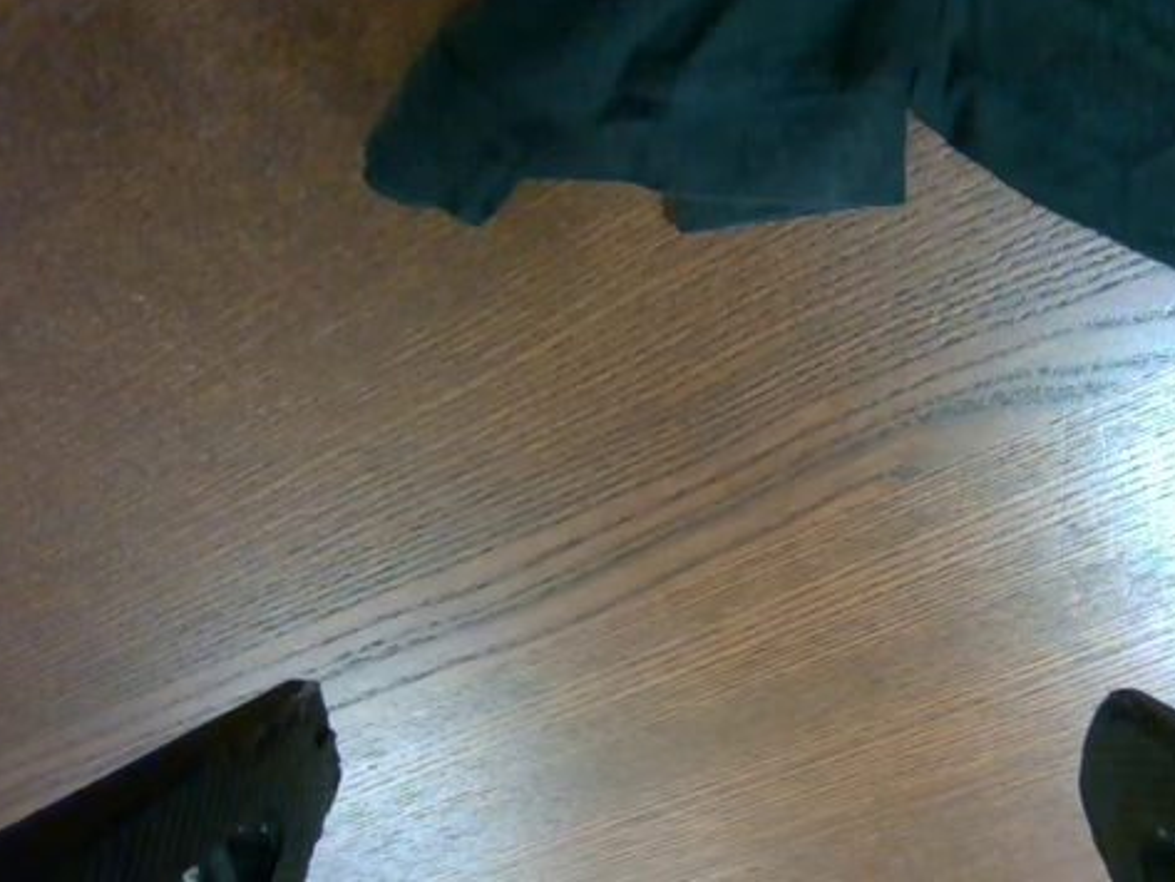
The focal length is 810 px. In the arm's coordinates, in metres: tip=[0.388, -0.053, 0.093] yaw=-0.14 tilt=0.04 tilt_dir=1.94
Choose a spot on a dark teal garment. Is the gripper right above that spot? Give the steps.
Dark teal garment: pixel (1089, 113)
Going straight down, the gripper lands at: (720, 413)
Gap right in the picture ≈ 0.072 m
Gap up in the picture ≈ 0.067 m
Picture right, in the arm's axes = (cos(yaw), sin(yaw)) = (cos(-0.14), sin(-0.14)) = (0.990, -0.140)
Picture up, in the arm's axes = (-sin(yaw), cos(yaw)) = (0.140, 0.990)
Move = gap right · picture right + gap up · picture up = 0.072 · (0.990, -0.140) + 0.067 · (0.140, 0.990) = (0.081, 0.056) m
New position = tip + move = (0.388, -0.053) + (0.081, 0.056) = (0.469, 0.003) m
Length of the move = √(0.081² + 0.056²) = 0.098 m
Lined up (within 0.02 m)? 0.098 ≥ 0.02, so no
